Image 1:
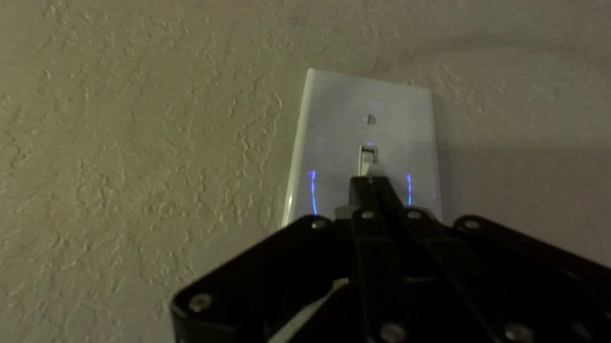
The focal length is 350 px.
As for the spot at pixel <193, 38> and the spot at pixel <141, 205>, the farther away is the spot at pixel <193, 38>.
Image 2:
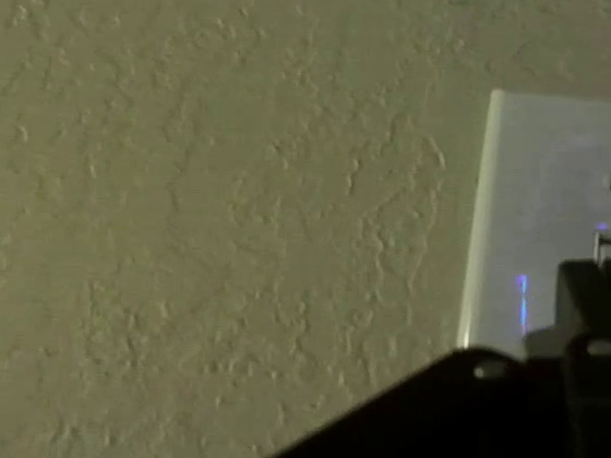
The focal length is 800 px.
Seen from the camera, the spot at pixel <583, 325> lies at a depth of 133 mm.
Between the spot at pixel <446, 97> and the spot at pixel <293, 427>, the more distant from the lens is the spot at pixel <446, 97>.
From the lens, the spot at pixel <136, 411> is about 216 mm away.
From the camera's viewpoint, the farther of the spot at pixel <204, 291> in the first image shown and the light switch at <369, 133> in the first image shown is the light switch at <369, 133> in the first image shown.
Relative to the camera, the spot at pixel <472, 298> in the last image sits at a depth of 216 mm.
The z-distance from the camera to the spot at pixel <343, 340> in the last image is 217 mm.
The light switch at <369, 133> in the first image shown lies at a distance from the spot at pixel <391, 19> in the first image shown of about 104 mm.
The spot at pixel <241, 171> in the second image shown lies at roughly 253 mm from the camera.
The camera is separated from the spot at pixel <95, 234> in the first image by 159 mm.
